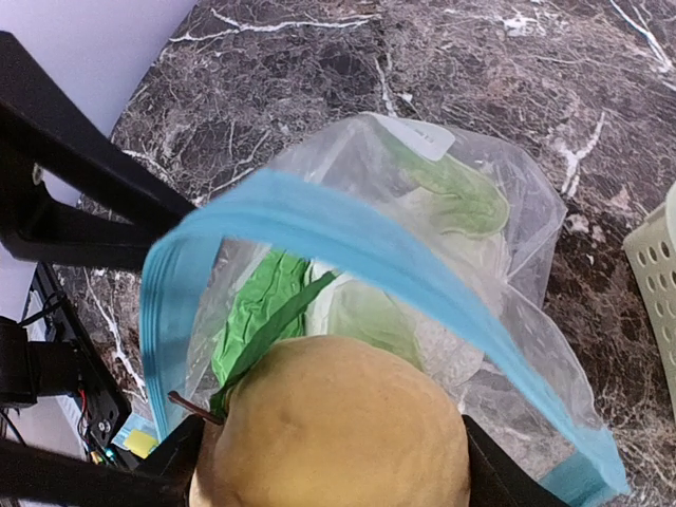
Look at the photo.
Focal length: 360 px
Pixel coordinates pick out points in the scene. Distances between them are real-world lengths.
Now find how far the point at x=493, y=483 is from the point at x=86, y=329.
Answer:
17.0 inches
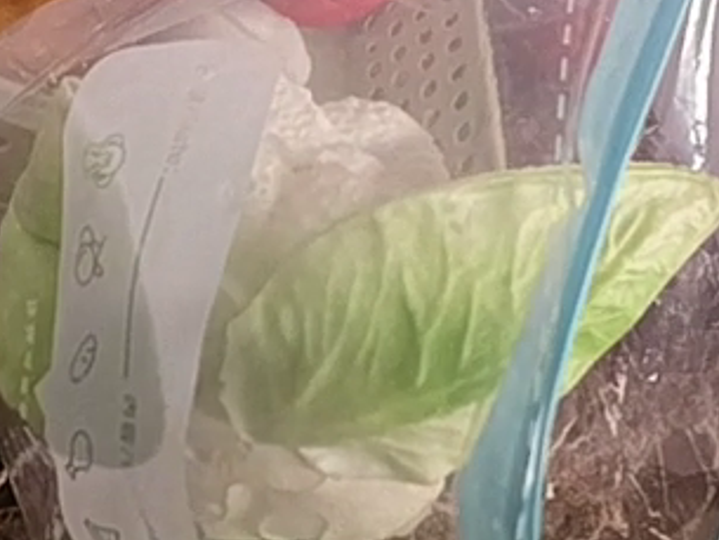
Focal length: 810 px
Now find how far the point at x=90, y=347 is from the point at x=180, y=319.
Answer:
0.7 inches
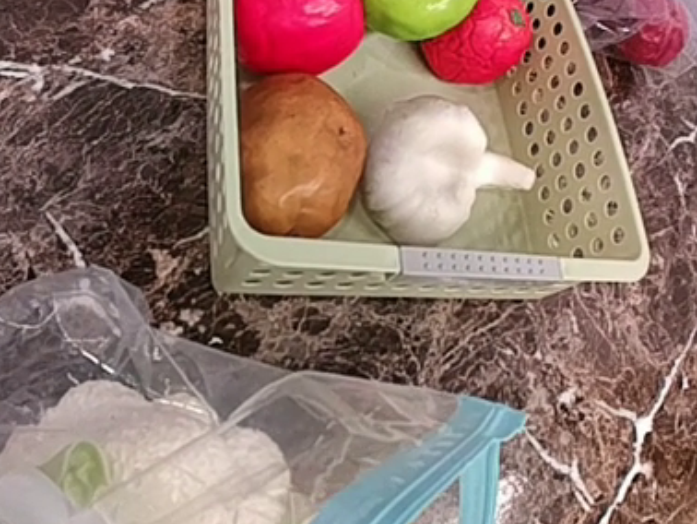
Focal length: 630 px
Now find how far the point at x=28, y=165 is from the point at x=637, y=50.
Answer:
17.3 inches
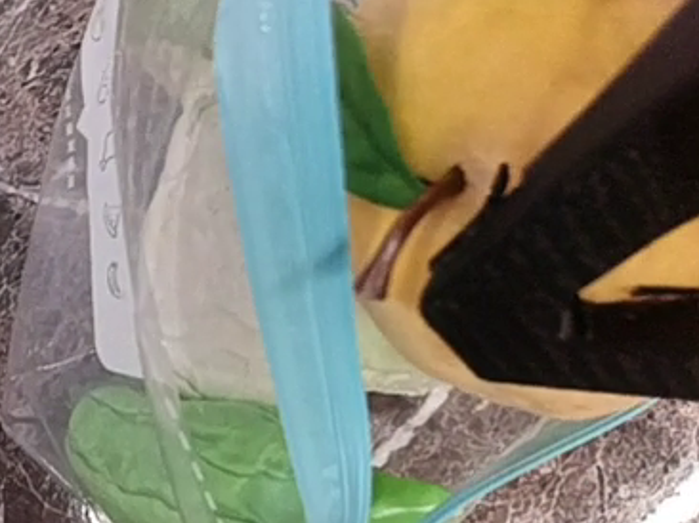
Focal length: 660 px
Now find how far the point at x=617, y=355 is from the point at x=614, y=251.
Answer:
0.6 inches
